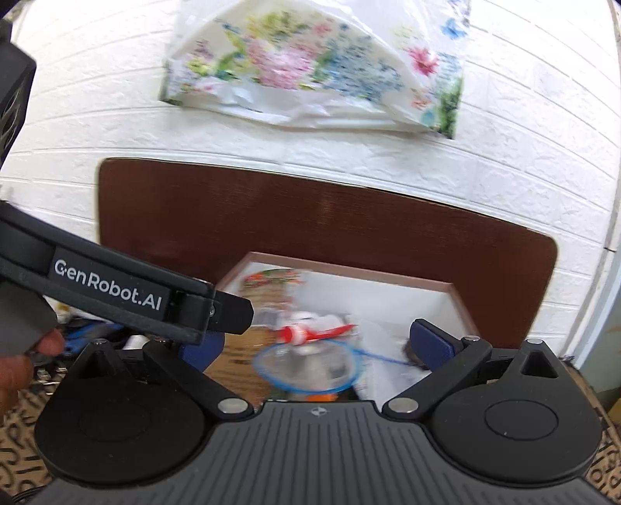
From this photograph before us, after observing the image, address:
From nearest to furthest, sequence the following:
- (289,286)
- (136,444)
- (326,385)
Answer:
(136,444) < (326,385) < (289,286)

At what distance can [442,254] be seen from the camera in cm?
40.4

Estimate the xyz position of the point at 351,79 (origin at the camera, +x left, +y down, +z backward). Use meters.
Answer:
(-0.044, -0.232, -0.341)

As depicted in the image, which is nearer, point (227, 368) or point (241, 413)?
point (241, 413)

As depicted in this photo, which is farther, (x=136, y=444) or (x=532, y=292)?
(x=532, y=292)

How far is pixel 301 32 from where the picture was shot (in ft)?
0.98

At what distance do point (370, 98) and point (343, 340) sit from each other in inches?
12.32

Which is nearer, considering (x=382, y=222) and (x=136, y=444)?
(x=136, y=444)

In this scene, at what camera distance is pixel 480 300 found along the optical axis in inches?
16.37

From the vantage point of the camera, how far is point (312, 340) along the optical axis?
29.1 centimetres

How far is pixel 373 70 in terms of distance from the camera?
0.32m

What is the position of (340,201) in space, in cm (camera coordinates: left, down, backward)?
(-3.1, -7.0, -40.0)

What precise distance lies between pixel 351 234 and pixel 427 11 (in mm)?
355

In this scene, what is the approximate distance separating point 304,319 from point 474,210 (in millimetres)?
315

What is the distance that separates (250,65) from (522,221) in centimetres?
50.4

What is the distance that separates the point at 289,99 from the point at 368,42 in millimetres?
134

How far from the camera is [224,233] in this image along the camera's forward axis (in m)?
0.43

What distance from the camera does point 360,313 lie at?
42.6cm

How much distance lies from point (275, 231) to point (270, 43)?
0.898 feet

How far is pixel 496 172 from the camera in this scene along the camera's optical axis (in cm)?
39.5

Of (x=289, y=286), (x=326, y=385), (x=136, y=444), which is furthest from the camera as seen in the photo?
(x=289, y=286)

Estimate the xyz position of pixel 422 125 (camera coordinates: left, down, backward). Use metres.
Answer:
(-0.134, -0.163, -0.334)

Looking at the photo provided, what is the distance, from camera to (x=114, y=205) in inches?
17.53
